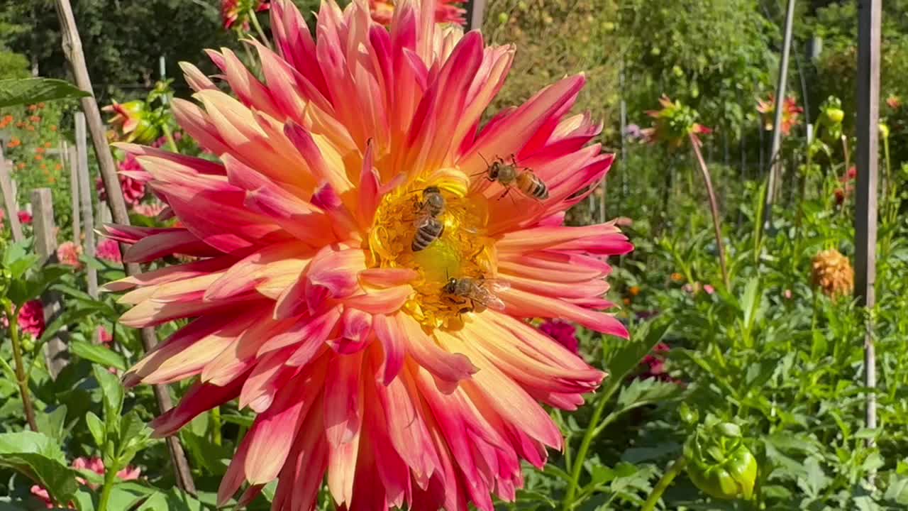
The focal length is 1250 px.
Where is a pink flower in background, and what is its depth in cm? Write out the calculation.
Pixel: (91, 468)
Edge pixels: (32, 494), (137, 466)
Size in the image = √((137 - 32)² + (494 - 466)²) = 109 px
True size ≈ 9.0 cm
Depth = focal length · true size / size in the image = 1250 · 9.0 / 109 = 103.2 cm
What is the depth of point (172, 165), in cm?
75.5
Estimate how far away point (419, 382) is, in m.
0.786
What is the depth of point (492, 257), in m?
0.834
